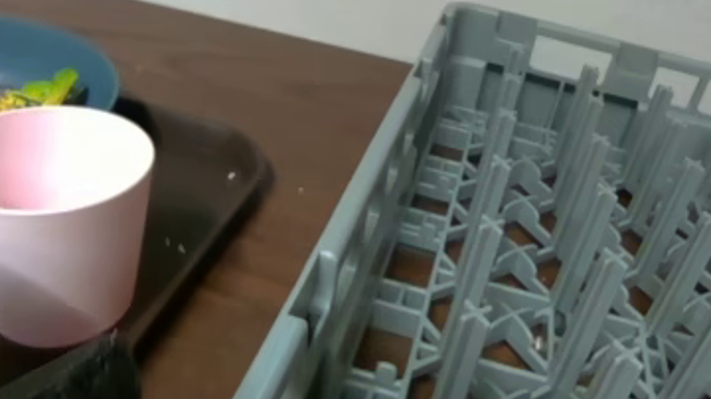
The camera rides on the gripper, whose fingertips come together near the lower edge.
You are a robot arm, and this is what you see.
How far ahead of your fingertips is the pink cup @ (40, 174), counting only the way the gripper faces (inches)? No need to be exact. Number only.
7
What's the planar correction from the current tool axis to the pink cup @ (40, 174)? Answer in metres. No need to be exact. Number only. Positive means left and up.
[0.18, -0.05]
